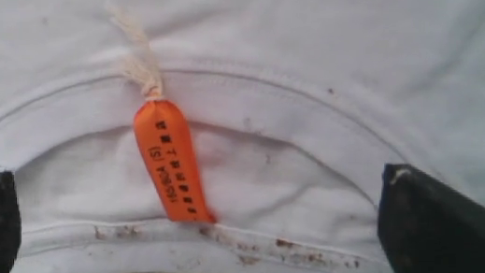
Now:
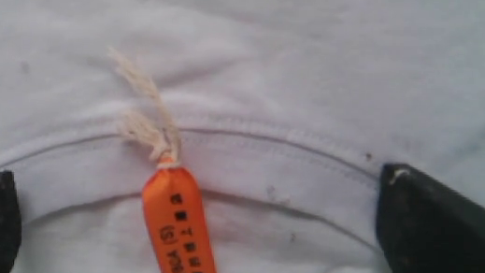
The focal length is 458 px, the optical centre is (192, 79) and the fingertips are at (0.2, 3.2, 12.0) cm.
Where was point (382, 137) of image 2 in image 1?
[344, 75]
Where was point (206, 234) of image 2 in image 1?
[193, 156]
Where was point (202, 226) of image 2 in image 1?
[187, 149]
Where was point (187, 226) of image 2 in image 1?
[171, 147]
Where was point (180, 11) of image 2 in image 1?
out of view
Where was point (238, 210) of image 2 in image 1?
[221, 138]
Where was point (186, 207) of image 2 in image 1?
[170, 131]
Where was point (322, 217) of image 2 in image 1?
[293, 144]
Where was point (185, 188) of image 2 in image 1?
[169, 117]
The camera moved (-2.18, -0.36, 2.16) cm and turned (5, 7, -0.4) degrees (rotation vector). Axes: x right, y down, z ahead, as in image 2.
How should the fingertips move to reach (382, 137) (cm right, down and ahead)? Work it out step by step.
Match in image 1: (344, 75)
Lens distortion: small
Without the rotation = (344, 75) rotated by (-5, -7, 0.4) degrees = (284, 115)
Disparity in x = 284 - 382 = -98 px
Pixels from centre = 284 - 192 = 92 px
Depth = (focal length * move right - pixels from centre * move ahead) / disparity = (458 * (-2.18) - 92 * 2.16) / (-98) = (-998.44 - 198.72) / (-98) = -1197.16 / (-98) = 12.2 cm
Right of the camera = (x - centre x) * depth / focal length = (382 - 192) * 12.2 / 458 = 5.1 cm
Down from the camera = (y - centre y) * depth / focal length = (137 - 79) * 12.2 / 458 = 1.5 cm
From the fingertips = (right, down, depth) - fingertips = (5.1, 1.5, 12.2) - (0.2, 3.2, 12.0) = (4.9, -1.7, 0.2) cm
Would the fingertips close on that exact spot? maybe
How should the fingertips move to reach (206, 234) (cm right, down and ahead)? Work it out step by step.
Match in image 1: (193, 156)
Lens distortion: small
Without the rotation = (193, 156) rotated by (-5, -7, 0.4) degrees = (136, 198)
Disparity in x = 136 - 206 = -70 px
Pixels from centre = 136 - 192 = -56 px
Depth = (focal length * move right - pixels from centre * move ahead) / disparity = (458 * (-2.18) - (-56) * 2.16) / (-70) = (-998.44 - (-120.96)) / (-70) = -877.48 / (-70) = 12.5 cm
Right of the camera = (x - centre x) * depth / focal length = (206 - 192) * 12.5 / 458 = 0.4 cm
Down from the camera = (y - centre y) * depth / focal length = (234 - 79) * 12.5 / 458 = 4.2 cm
From the fingertips = (right, down, depth) - fingertips = (0.4, 4.2, 12.5) - (0.2, 3.2, 12.0) = (0.2, 1.0, 0.5) cm
Would the fingertips close on that exact spot? maybe
